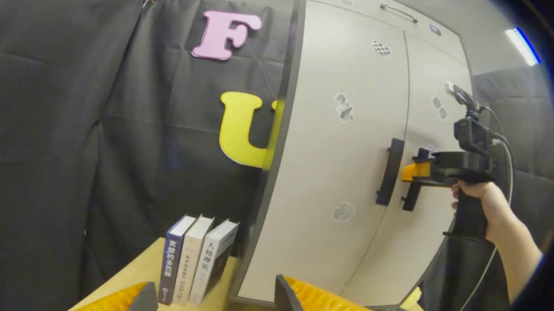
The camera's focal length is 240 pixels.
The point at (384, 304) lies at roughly 505 millimeters from the camera.
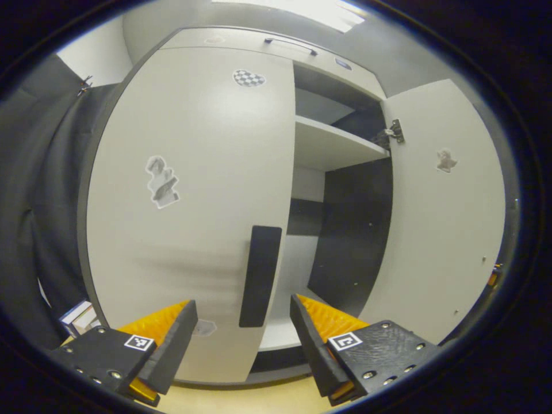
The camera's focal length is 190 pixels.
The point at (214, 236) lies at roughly 193 millimeters from the camera.
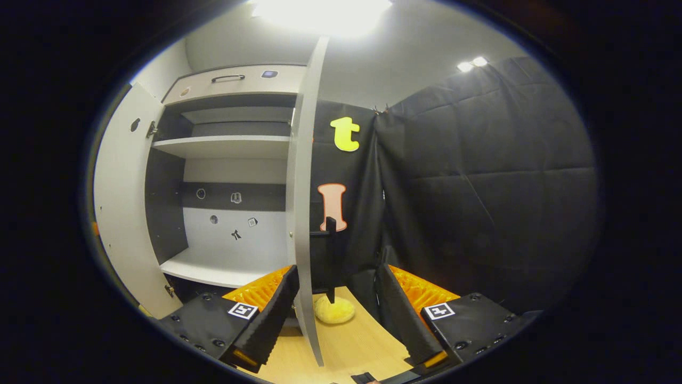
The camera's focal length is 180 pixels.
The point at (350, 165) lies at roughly 1038 millimeters from the camera.
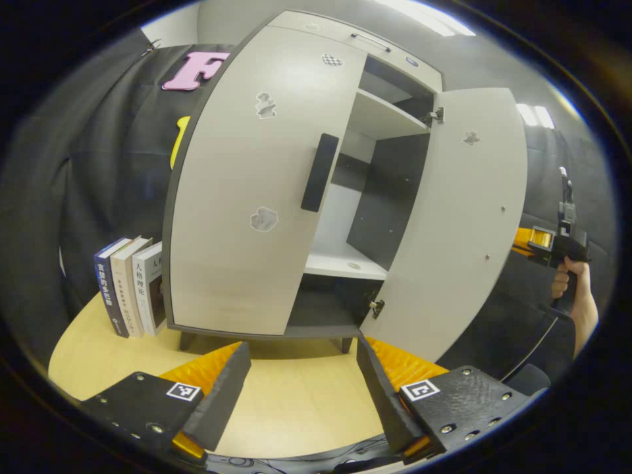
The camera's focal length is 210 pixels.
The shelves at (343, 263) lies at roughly 527 millimeters from the camera.
